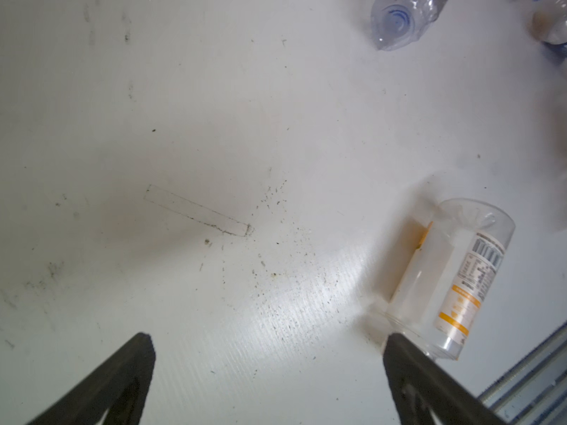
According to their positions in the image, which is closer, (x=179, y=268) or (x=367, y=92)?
(x=179, y=268)

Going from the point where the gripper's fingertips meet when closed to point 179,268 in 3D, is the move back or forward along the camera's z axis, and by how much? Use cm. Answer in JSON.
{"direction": "forward", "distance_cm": 8.7}

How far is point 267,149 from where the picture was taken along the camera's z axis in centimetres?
20.3

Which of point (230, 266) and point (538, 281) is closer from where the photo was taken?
point (230, 266)

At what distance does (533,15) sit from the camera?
0.290 m

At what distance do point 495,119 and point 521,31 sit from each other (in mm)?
105

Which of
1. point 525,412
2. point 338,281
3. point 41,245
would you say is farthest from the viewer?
point 525,412

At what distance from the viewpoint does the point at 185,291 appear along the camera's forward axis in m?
0.184

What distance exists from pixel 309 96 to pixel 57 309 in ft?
0.822

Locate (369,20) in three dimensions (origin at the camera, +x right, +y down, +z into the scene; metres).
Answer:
(0.081, -0.172, 0.231)

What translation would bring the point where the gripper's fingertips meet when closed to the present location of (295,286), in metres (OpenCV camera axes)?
(0.016, 0.010, 0.114)

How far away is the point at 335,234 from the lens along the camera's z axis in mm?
220

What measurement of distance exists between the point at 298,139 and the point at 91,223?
0.174 metres

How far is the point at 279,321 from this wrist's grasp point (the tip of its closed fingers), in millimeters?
116

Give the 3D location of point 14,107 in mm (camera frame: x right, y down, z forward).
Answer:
(-187, -69, 153)

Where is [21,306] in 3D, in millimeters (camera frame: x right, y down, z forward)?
(-182, 61, 154)

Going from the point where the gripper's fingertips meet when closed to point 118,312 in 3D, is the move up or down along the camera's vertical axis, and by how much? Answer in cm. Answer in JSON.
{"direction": "down", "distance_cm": 2.0}

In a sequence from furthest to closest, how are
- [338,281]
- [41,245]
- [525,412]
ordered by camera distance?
[525,412] > [338,281] > [41,245]

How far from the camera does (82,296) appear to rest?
0.164 m

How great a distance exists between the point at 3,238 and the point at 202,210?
0.133 meters

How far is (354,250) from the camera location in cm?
22.5

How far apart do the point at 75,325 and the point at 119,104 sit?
15.5cm

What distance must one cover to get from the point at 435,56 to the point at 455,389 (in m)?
0.288

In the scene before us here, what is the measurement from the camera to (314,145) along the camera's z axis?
0.705ft

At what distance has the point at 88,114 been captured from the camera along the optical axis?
0.166 metres

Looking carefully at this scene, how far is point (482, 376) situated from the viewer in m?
0.267
